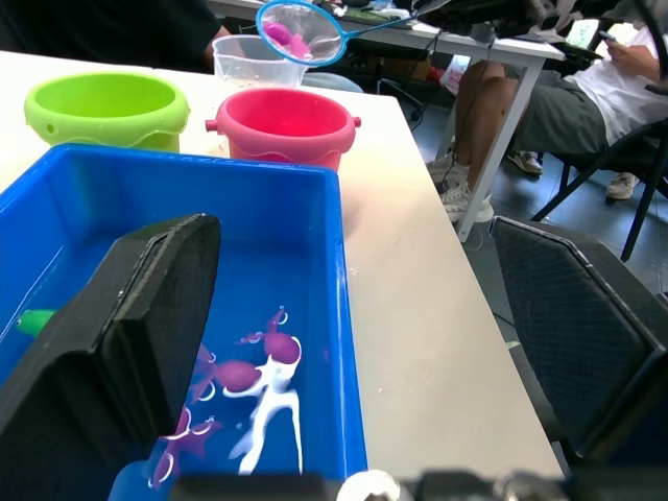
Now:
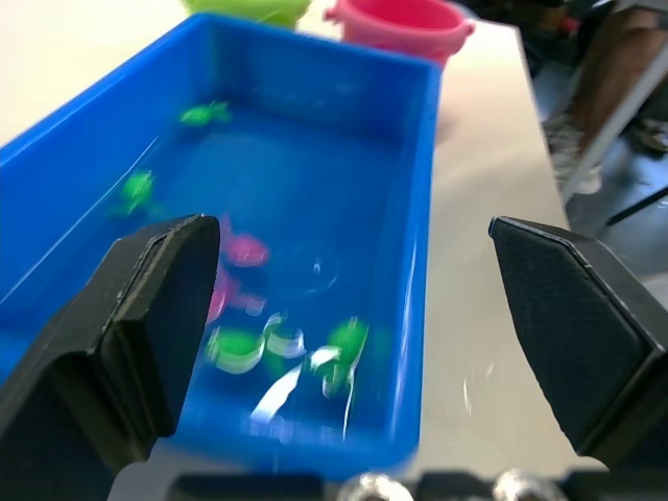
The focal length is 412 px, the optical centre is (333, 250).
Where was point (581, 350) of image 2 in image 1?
on the gripper
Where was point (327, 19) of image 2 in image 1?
[209, 131]
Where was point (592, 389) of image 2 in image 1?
on the gripper
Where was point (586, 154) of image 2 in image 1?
[476, 188]
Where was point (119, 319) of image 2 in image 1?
on the gripper
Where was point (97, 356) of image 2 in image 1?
on the gripper
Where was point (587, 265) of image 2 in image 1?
on the gripper
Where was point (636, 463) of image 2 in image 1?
on the gripper
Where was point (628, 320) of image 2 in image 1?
on the gripper
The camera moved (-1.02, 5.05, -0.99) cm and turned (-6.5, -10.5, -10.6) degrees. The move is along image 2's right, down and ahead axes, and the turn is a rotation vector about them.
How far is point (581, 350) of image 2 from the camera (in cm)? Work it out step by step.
Same point in image 1: it moves with the camera, so can't triangulate
Estimated depth ~ 6.7 cm
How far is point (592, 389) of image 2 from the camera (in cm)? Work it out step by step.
Same point in image 1: it moves with the camera, so can't triangulate
Estimated depth ~ 6.5 cm
